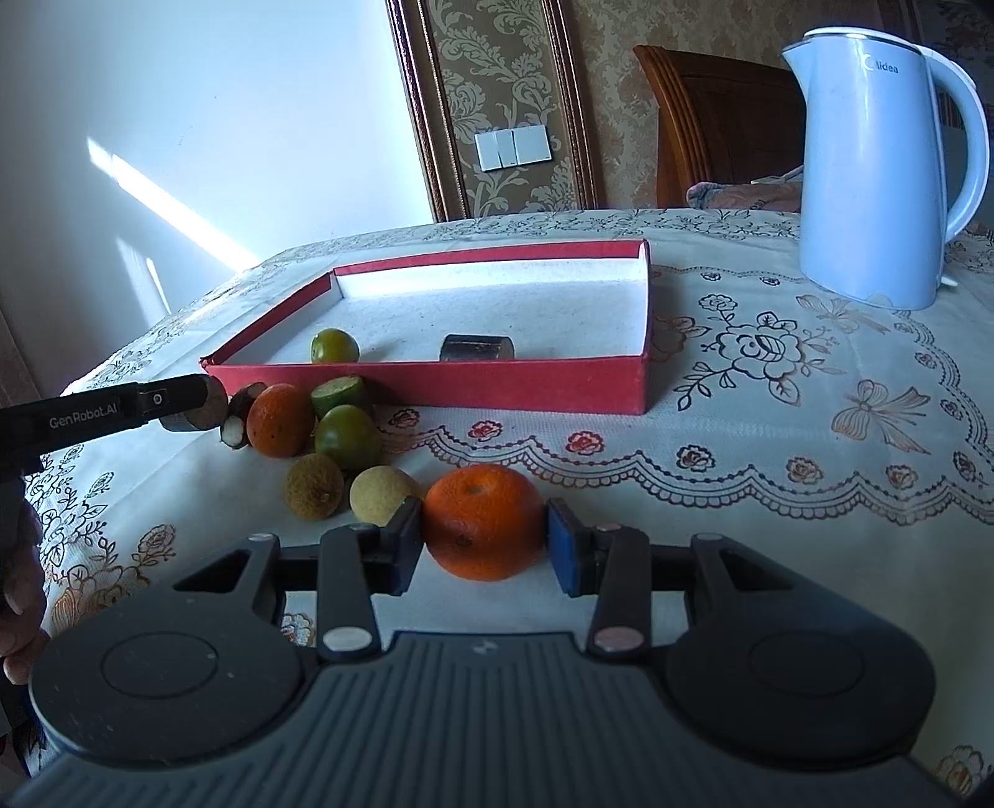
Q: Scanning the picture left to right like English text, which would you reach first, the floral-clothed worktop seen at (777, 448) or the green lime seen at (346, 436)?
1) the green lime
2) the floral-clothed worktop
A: 1
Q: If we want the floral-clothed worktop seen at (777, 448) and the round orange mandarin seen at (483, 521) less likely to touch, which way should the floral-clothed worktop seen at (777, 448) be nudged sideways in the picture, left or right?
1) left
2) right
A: 2
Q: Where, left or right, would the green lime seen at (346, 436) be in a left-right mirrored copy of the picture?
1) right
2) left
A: 1
